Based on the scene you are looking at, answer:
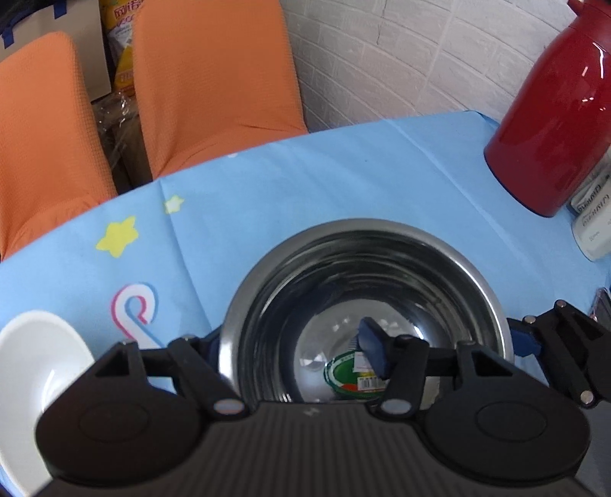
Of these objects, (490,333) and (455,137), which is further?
(455,137)

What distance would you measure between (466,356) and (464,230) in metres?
0.178

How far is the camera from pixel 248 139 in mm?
617

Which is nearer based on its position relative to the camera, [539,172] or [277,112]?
[539,172]

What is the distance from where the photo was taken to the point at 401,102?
52.6 centimetres

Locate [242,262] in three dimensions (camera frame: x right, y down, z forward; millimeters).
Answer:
(-47, 6, 183)

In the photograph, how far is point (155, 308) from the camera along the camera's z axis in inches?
6.17

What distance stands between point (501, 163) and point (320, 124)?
0.654 meters

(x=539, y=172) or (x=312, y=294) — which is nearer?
(x=312, y=294)

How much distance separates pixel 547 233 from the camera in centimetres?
25.3

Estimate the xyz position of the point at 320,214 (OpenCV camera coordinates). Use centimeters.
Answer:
(0.5, -3.0, 21.3)

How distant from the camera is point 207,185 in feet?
0.704

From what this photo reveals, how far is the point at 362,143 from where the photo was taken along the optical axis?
27.2 cm

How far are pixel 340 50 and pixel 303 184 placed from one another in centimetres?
59.8

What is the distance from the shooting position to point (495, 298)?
12.4cm

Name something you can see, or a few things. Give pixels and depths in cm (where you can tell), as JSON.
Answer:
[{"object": "green label", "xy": [351, 377]}, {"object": "steel bowl", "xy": [367, 245], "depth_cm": 14.1}, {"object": "red flask", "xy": [554, 115]}, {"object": "light blue tablecloth", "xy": [306, 184], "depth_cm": 22.8}, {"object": "white bowl", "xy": [38, 363]}]

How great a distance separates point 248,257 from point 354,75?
2.045 feet

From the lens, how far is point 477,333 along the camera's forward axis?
0.417 ft
